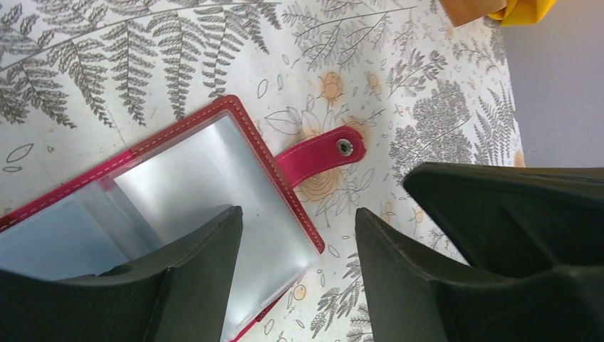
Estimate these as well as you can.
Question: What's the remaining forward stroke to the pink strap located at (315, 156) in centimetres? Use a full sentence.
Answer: Counting only the direction the gripper points, the pink strap located at (315, 156) is ahead of the jaw tips by 3.9 centimetres.

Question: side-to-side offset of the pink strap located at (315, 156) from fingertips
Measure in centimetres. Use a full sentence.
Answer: The lateral shift required before the jaws line up with the pink strap located at (315, 156) is 0.9 centimetres right.

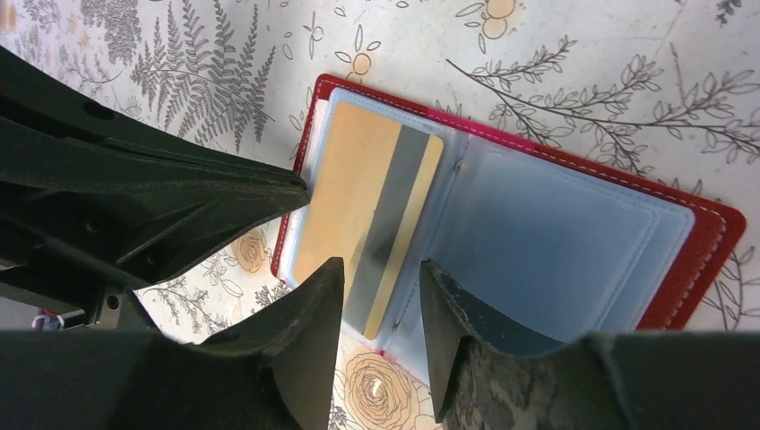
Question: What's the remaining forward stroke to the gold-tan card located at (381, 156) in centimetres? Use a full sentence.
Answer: Counting only the direction the gripper points, the gold-tan card is ahead of the jaw tips by 3.3 centimetres.

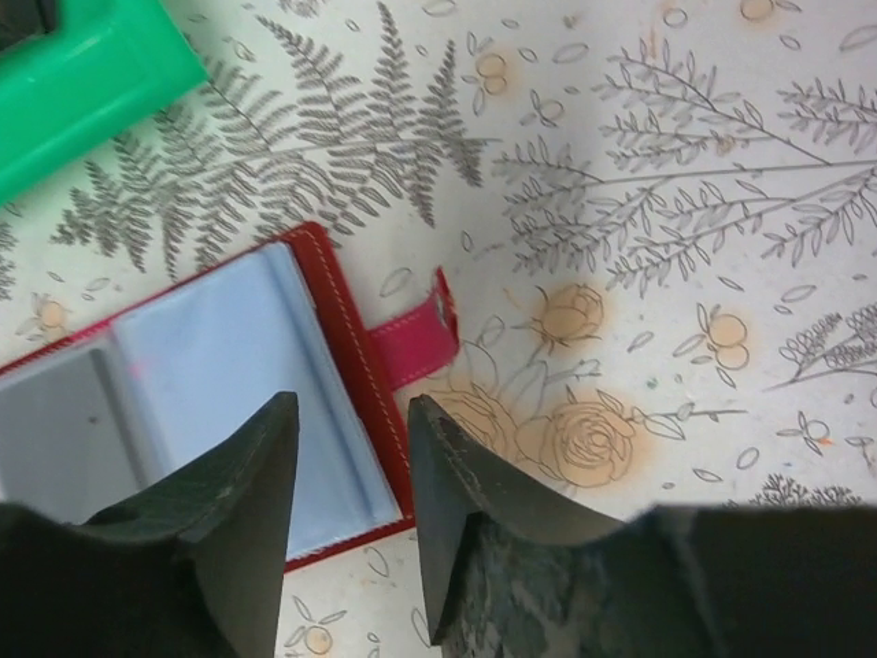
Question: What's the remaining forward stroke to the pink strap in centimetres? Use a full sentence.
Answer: Counting only the direction the gripper points, the pink strap is ahead of the jaw tips by 4.1 centimetres.

